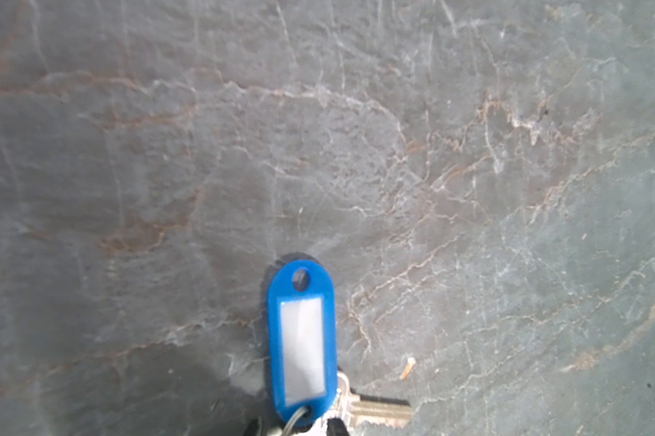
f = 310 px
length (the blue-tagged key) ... 4.9 centimeters.
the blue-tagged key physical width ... 2.1 centimeters.
